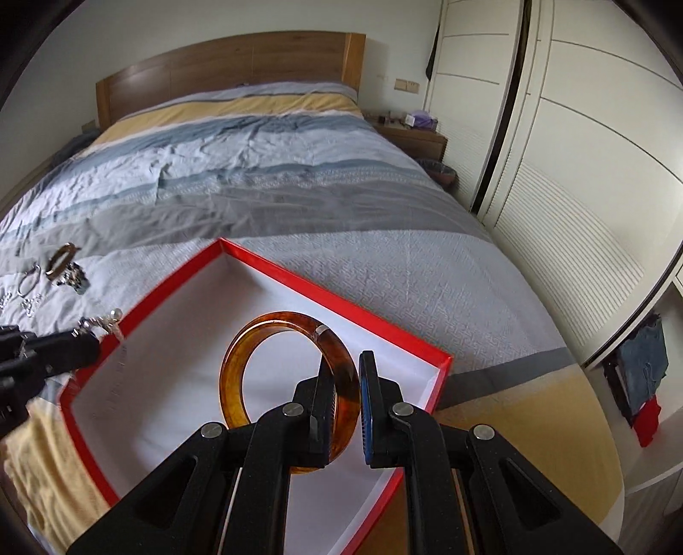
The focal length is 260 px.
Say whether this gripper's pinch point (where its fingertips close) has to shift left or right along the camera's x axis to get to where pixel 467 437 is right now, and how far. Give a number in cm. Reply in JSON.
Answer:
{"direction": "right", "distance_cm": 3.5}

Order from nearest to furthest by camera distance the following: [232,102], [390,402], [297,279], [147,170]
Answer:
[390,402] < [297,279] < [147,170] < [232,102]

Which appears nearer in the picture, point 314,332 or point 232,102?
point 314,332

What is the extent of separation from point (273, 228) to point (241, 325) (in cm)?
13.2

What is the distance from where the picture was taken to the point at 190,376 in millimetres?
160

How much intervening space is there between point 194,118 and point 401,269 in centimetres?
123.0

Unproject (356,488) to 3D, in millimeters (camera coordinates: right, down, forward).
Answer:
(5, 119, 126)

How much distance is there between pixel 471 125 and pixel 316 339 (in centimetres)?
144.6

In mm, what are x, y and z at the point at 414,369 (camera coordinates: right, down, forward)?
(46, 54, 171)

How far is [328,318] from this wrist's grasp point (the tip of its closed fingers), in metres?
0.065

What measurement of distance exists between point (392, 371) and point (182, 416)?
15.3cm

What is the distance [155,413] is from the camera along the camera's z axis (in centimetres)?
13.6

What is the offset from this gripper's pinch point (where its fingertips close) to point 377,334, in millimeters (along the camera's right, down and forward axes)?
(19, -7, 43)

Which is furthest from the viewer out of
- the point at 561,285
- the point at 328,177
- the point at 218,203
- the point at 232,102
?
the point at 232,102

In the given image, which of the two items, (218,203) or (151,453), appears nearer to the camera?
(151,453)

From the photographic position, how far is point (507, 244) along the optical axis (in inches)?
38.88

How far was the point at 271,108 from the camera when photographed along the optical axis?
0.941 m

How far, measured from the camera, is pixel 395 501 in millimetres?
117

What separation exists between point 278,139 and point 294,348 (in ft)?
2.030

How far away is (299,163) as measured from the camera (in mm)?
461

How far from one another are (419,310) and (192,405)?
196 millimetres

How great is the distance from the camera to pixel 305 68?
1119 mm

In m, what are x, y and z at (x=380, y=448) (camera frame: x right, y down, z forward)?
(0.010, 0.046, 0.067)

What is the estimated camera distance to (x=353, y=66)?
45.14 inches

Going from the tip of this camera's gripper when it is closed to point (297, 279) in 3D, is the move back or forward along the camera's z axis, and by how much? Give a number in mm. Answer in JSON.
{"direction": "forward", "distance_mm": 54}

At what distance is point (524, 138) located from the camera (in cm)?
75.8
